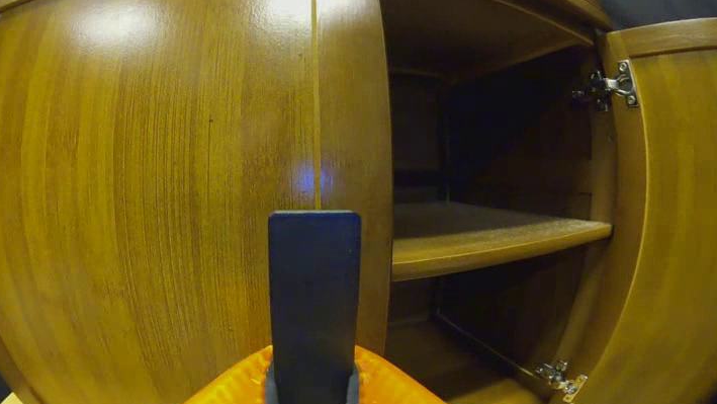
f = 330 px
Where along the depth axis is the wooden shelf near (490,235), counting from the camera? Give it in millimeters. Don't use digits.
Two hundred forty-two millimetres

Where along the depth axis is the spot at pixel (504,197), counting from the camera? Give it in millimeters. Don't use digits.
Four hundred eight millimetres

What's the spatial distance between the spot at pixel (481,168) and the wooden shelf near (490,235)? Give it in millimeters. Don't use digits.
Two hundred twenty-eight millimetres

Measure the spot at pixel (320,73) to the spot at pixel (504,197), straight line. Give it in millimeters. Don't use digits.
Three hundred fifty-three millimetres

Looking at this photo, is the spot at pixel (446,117) or the spot at pixel (320,73) farther from where the picture was taken?
The spot at pixel (446,117)

